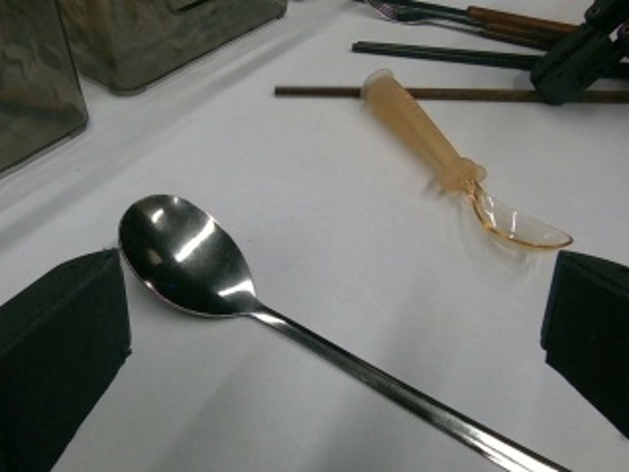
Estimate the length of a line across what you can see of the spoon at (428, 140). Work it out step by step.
Actual size ≈ 12.5 cm
Endpoints: (364, 82), (547, 249)
Size in pixels = √((547 − 364)² + (249 − 82)²) = 248 px
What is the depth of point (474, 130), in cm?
23.7
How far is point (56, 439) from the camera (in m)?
0.061
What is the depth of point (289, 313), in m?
0.149
